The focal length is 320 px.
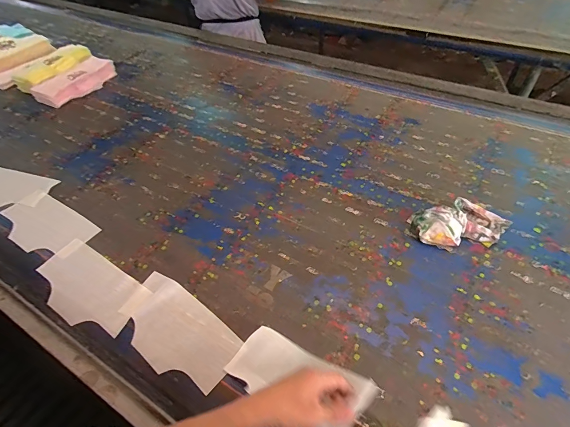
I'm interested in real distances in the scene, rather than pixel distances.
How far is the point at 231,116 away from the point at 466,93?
0.864 meters

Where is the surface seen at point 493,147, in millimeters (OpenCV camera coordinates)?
(609, -192, 913)

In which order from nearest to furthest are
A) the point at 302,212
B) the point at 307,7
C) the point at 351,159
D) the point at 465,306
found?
the point at 465,306 → the point at 302,212 → the point at 351,159 → the point at 307,7

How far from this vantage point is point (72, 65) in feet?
4.233

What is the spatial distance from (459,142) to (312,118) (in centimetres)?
46.4

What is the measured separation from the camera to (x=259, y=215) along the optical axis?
0.813 metres

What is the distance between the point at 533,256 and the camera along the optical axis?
678 millimetres

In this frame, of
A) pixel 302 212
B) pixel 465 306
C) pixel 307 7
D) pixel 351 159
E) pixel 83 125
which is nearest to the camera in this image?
pixel 465 306

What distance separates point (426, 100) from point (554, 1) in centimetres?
123.9

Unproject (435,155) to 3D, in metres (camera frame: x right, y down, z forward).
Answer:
(0.437, -0.169, 0.916)

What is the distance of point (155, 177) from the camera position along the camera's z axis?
0.921 m

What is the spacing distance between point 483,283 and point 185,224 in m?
0.684

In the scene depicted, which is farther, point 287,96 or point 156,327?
point 287,96

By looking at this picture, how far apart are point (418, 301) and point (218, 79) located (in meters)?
1.115

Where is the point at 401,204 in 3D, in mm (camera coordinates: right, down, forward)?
(298, -22, 807)

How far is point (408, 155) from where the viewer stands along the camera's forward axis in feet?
3.043

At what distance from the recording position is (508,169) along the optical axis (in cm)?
85.2

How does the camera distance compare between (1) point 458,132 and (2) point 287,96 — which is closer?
(1) point 458,132

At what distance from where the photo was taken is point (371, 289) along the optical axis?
661 millimetres

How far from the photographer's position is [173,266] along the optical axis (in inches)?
28.45

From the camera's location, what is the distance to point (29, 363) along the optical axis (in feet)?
4.635

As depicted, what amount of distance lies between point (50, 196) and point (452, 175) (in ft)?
3.524
